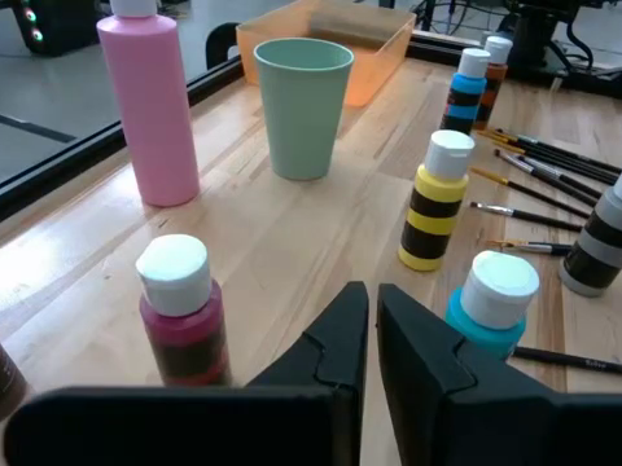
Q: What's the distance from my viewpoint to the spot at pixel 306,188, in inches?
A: I'd estimate 15.0 in.
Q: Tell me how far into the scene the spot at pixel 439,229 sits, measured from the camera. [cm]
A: Depth: 28.4 cm.
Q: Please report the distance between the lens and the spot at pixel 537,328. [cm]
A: Roughly 26.4 cm.
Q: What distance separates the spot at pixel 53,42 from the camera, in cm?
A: Roughly 309.1 cm from the viewpoint.
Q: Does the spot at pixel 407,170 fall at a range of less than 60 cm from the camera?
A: Yep
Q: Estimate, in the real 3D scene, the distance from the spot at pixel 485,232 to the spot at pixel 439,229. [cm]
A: approx 8.9 cm
